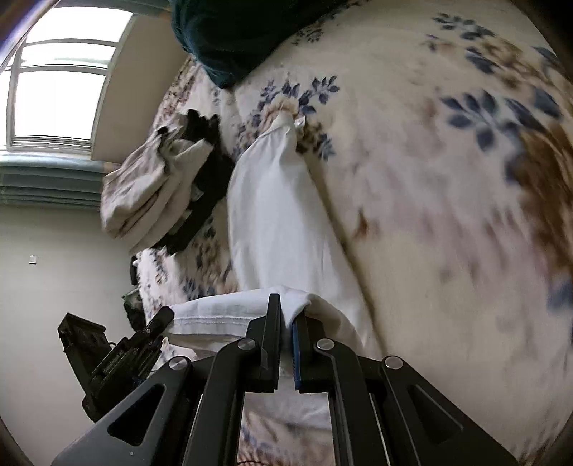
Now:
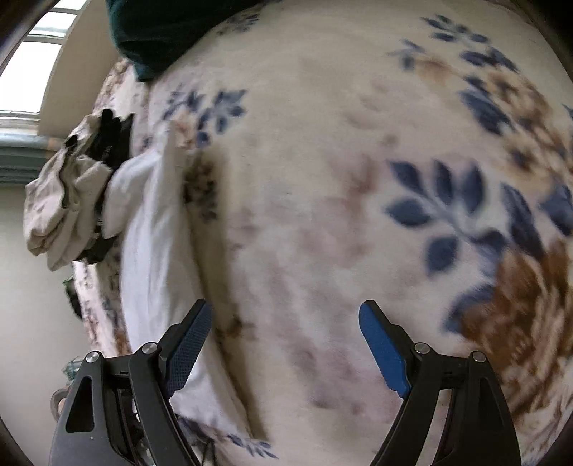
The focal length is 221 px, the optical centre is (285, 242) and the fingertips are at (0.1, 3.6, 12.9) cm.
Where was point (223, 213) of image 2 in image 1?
[339, 150]
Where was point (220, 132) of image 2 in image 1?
[323, 103]
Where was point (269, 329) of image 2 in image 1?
[392, 217]
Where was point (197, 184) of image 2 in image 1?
[309, 139]
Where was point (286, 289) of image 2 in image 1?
[399, 182]
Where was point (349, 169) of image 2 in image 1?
[420, 106]
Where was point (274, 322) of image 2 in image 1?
[395, 208]
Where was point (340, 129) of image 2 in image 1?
[408, 88]
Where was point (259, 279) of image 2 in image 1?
[378, 182]
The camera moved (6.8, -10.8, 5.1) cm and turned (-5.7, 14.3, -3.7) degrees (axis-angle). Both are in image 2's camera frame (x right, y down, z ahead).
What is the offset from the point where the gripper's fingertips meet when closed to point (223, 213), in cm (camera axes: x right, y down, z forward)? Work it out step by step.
In image 1: (339, 150)
Lens distortion: too large to triangulate
Depth ≈ 19.0 cm
Right of the camera ≈ -5.5 cm
Down from the camera ≈ -2.6 cm
From the fingertips = (right, down, depth) - fingertips = (-5.5, -2.6, 19.0) - (0.1, 3.6, 12.9) = (-5.6, -6.2, 6.1) cm
Between the fingers? no
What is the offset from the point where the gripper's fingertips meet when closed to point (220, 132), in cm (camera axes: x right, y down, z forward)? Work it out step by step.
In image 1: (323, 103)
Lens distortion: too large to triangulate
Depth ≈ 19.7 cm
Right of the camera ≈ -6.7 cm
Down from the camera ≈ -11.2 cm
From the fingertips = (right, down, depth) - fingertips = (-6.7, -11.2, 19.7) - (0.1, 3.6, 12.9) = (-6.8, -14.8, 6.8) cm
Between the fingers? no
